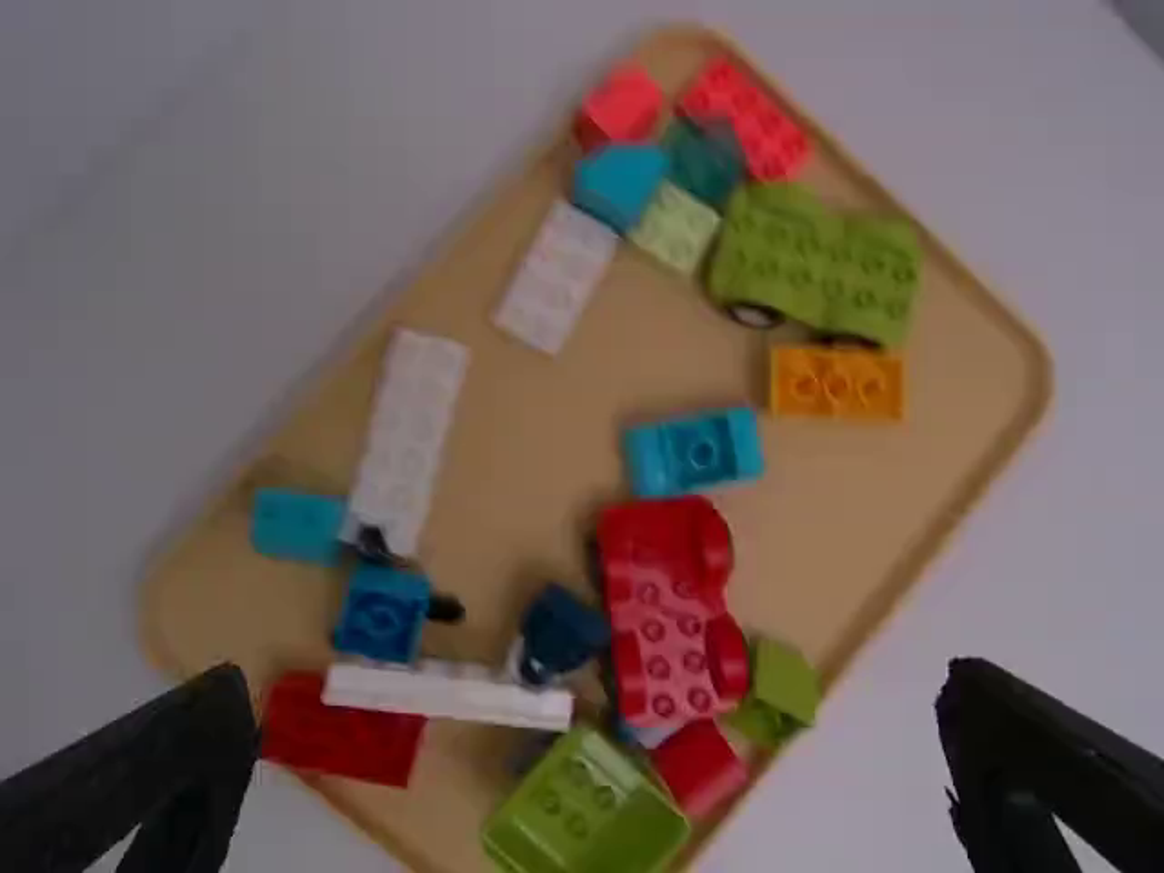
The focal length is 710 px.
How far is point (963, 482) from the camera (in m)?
0.35
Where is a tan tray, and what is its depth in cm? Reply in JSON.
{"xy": [517, 410], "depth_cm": 32.6}
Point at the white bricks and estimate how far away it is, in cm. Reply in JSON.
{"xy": [404, 437], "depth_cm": 31.4}
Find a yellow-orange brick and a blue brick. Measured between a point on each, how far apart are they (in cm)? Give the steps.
Yellow-orange brick: at (835, 382), depth ≈ 32.4 cm
Blue brick: at (695, 451), depth ≈ 31.7 cm
Gap in the image plane ≈ 7.2 cm
Depth gap = 32.4 − 31.7 = 0.7 cm
Distance = √(gap in the image plane² + depth gap²) = √(7.2² + 0.7²) = 7.2 cm
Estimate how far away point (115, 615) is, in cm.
30.8
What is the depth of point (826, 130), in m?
0.34
